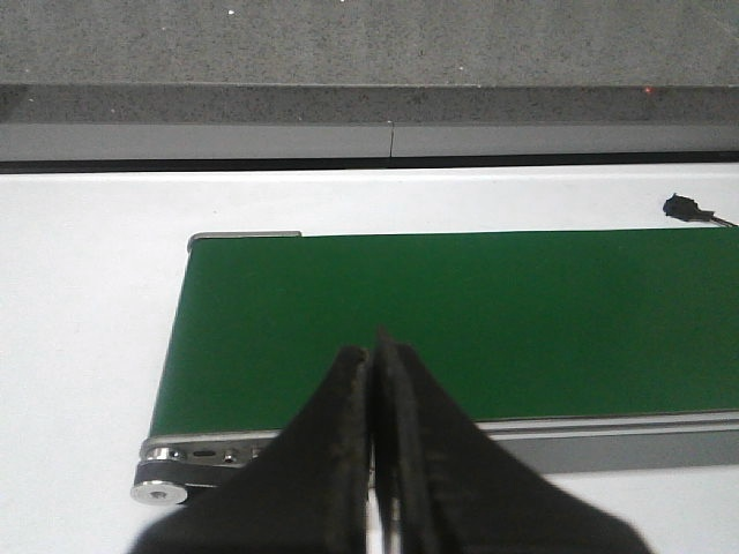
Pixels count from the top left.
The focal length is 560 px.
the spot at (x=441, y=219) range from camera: 534 mm
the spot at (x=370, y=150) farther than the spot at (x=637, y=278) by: 187 mm
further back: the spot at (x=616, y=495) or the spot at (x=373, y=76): The spot at (x=373, y=76)
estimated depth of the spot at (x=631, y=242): 417 mm
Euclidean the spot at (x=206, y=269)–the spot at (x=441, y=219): 237 mm
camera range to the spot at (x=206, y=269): 384 mm
